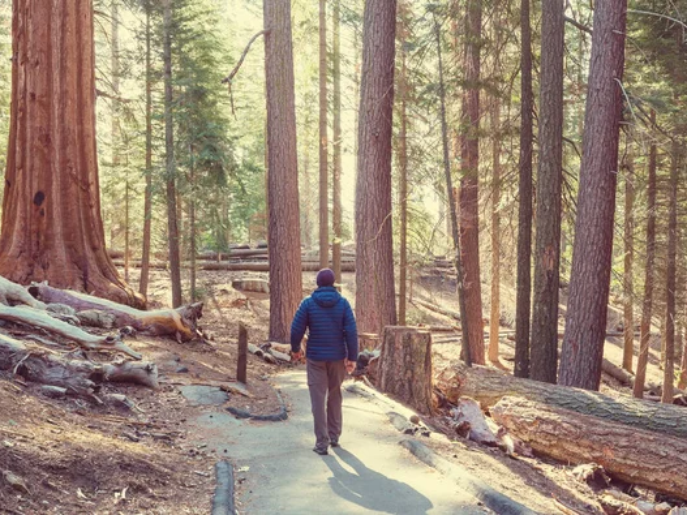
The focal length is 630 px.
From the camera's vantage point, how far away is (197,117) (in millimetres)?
18313

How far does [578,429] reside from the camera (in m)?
8.29

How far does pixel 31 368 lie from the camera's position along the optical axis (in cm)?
690

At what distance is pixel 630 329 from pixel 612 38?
10.00m

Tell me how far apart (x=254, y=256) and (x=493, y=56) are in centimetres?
1890

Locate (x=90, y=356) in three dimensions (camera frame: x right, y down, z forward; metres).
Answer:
(-3.36, 1.32, 8.39)

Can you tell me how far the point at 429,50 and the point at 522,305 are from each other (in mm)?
6340

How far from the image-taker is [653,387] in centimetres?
1991

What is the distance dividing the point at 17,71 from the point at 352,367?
910cm

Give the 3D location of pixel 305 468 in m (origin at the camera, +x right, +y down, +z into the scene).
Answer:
(-0.38, 2.13, 6.34)

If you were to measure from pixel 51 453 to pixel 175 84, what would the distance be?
569 inches

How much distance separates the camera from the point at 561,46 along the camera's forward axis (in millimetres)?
11440

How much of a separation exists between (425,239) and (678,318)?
6920mm

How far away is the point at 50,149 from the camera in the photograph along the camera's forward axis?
1179 centimetres

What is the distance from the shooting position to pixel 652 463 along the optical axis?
7.54 metres

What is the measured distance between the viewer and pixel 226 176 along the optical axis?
18.6 meters

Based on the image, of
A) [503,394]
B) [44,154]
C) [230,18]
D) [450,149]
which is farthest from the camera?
[230,18]

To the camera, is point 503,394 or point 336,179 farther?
point 336,179

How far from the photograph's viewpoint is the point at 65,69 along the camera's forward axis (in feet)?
39.1

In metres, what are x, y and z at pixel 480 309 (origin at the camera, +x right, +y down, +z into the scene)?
(3.67, 1.40, 16.86)

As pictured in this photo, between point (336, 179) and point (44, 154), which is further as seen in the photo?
point (336, 179)

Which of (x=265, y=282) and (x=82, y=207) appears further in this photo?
(x=265, y=282)

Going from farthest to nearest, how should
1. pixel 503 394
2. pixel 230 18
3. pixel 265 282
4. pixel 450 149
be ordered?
pixel 230 18 → pixel 265 282 → pixel 450 149 → pixel 503 394
